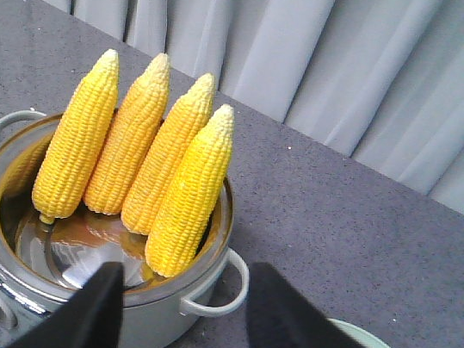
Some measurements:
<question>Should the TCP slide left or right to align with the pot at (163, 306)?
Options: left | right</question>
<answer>left</answer>
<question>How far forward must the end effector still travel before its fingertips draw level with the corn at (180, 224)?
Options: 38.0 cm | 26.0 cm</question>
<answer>26.0 cm</answer>
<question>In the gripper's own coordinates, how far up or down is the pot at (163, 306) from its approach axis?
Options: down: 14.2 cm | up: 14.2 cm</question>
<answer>down: 14.2 cm</answer>
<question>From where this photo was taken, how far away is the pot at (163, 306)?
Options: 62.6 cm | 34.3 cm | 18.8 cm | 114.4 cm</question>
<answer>34.3 cm</answer>
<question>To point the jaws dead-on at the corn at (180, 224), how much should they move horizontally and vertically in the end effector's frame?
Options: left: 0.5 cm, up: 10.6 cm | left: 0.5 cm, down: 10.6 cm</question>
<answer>left: 0.5 cm, down: 10.6 cm</answer>
